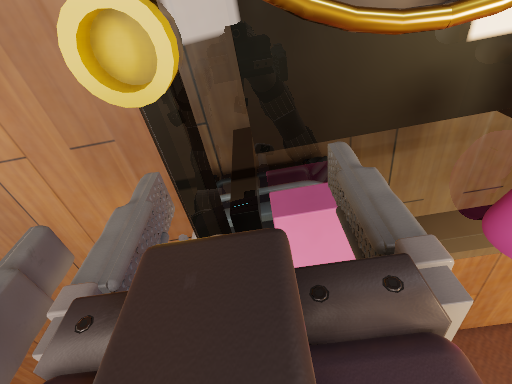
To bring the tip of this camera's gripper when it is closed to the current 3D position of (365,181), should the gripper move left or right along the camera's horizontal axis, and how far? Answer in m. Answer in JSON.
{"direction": "right", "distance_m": 0.052}

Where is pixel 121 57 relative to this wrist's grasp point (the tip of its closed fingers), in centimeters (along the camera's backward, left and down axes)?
(-6.0, 10.3, -10.1)

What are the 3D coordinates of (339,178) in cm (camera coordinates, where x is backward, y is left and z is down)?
(-12.2, -3.8, -0.6)

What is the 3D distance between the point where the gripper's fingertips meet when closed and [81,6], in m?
0.16

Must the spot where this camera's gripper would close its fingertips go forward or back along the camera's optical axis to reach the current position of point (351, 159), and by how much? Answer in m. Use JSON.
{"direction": "back", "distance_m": 0.029}

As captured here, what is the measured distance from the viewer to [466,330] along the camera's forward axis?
1.52 meters

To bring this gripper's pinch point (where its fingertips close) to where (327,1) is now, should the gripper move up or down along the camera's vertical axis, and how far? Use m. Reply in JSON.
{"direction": "up", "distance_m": 0.122}

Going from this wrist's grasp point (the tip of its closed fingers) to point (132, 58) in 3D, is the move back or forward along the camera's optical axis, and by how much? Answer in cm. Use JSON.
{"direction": "forward", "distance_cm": 6.1}

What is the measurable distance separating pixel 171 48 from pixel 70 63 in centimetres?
7.6

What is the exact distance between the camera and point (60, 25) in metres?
0.18

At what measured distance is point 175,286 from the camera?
4.8cm

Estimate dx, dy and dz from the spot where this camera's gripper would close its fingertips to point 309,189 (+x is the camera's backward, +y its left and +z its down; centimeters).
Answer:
(-14.0, -6.5, 0.5)

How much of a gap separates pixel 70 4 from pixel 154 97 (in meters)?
0.07

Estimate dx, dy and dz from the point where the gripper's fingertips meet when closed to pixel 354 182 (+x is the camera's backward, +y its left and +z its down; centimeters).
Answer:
(4.3, -4.8, 0.4)

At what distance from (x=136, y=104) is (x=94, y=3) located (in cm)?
6.8

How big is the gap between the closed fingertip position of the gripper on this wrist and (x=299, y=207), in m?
0.13

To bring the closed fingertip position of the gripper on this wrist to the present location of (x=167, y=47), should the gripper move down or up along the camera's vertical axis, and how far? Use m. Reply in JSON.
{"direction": "up", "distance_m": 0.097}

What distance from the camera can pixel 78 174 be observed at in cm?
79.7

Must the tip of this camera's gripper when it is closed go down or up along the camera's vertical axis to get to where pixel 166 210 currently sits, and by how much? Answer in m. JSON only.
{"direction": "down", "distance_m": 0.019}

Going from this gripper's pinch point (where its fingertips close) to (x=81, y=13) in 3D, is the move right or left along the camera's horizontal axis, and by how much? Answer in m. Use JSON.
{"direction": "left", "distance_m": 0.112}
